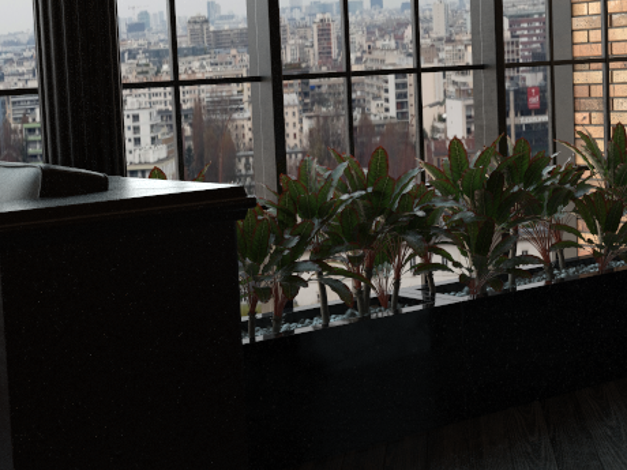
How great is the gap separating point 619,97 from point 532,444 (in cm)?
229

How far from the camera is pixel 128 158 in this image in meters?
4.36

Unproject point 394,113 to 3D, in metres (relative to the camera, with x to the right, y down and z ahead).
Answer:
(0.34, -0.51, 5.15)

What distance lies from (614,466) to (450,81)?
1.91m

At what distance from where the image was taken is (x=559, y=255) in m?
5.39

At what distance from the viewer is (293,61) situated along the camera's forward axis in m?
4.80

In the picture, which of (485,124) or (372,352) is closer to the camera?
(372,352)

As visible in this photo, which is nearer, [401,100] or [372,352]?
[372,352]

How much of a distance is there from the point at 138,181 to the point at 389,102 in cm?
306

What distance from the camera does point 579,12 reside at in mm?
5839

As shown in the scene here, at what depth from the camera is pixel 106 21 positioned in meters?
2.78

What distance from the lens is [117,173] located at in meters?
2.83

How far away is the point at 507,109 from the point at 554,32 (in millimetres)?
470

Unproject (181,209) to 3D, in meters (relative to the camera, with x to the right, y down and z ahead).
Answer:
(-0.21, -0.04, 1.91)

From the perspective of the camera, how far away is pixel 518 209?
5.03m

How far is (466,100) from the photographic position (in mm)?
5414

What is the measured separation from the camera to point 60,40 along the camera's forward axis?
2752 millimetres

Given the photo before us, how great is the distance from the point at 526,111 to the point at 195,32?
6.01 ft

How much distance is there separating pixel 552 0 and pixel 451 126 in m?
0.86

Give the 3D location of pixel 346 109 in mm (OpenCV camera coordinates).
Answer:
(134, -515, 4988)
